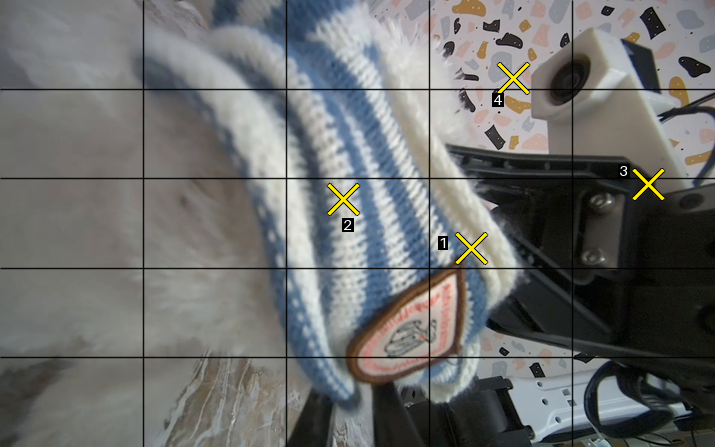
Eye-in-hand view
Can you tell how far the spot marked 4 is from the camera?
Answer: The distance between the lens and the spot marked 4 is 57.5 centimetres.
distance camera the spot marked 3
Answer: The scene depth at the spot marked 3 is 9.5 centimetres.
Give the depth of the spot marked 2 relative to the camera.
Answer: The spot marked 2 lies at roughly 5.1 centimetres from the camera.
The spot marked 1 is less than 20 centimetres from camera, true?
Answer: Yes.
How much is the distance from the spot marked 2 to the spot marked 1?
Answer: Measured point to point, the spot marked 2 and the spot marked 1 are 3.6 centimetres apart.
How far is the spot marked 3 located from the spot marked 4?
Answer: From the spot marked 3 to the spot marked 4 it is 63.0 centimetres.
